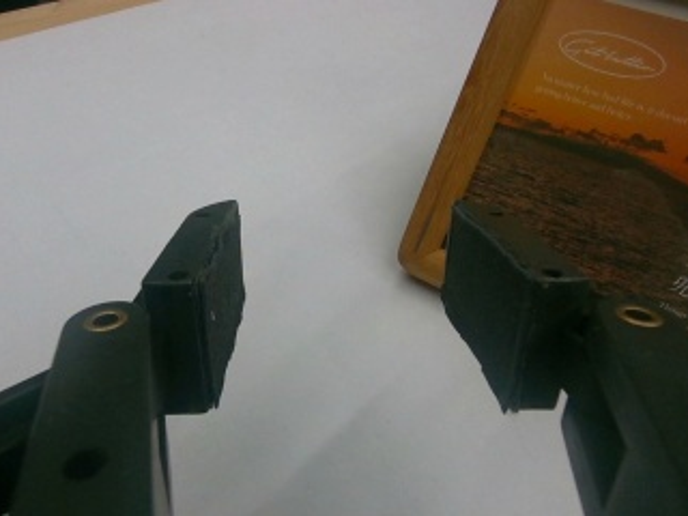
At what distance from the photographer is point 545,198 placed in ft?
0.519

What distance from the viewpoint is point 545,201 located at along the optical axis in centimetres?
15.8

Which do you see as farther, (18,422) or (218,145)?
(218,145)

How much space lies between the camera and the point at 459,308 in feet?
0.339

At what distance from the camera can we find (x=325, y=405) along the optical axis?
148 mm

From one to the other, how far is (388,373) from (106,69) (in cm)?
24.7

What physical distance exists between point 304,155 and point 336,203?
0.038m

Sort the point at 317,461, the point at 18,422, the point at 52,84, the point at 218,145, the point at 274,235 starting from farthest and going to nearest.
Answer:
the point at 52,84 > the point at 218,145 > the point at 274,235 > the point at 317,461 > the point at 18,422

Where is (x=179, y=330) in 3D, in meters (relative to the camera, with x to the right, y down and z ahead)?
(-0.028, 0.012, 0.076)

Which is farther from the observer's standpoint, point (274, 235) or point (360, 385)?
point (274, 235)

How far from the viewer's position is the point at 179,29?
12.46 inches

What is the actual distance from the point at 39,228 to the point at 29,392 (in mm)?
143

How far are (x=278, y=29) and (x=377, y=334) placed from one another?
0.854ft

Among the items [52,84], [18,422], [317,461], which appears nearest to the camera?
[18,422]

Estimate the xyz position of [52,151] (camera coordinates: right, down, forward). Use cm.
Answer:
(-14.1, -5.2, 21.5)

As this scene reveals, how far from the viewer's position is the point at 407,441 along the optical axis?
0.471ft

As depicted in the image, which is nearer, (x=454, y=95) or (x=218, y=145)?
(x=218, y=145)

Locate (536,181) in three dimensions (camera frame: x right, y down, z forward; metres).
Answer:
(0.063, -0.025, 0.157)

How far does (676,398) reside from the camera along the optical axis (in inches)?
2.38

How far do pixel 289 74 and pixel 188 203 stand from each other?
131mm

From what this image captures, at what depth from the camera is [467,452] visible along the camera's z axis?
5.65 inches

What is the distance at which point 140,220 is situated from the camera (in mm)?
191

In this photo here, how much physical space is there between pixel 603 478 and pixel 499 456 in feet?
0.264
